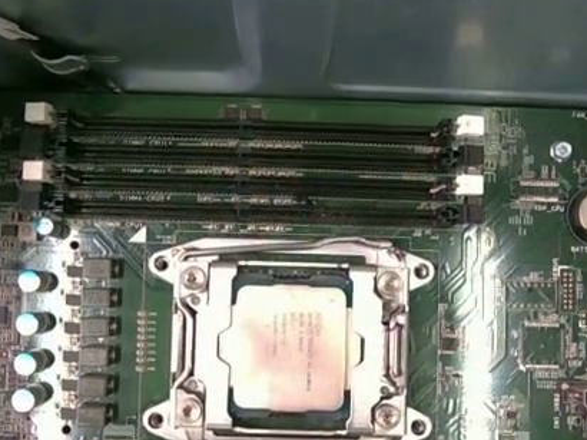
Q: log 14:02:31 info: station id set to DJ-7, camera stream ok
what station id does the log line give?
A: DJ-7
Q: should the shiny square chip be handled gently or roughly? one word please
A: gently
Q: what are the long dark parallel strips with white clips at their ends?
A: memory slots
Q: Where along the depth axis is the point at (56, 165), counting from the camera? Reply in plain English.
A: The point at (56, 165) sits about 19.7 cm away.
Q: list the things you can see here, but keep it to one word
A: motherboard
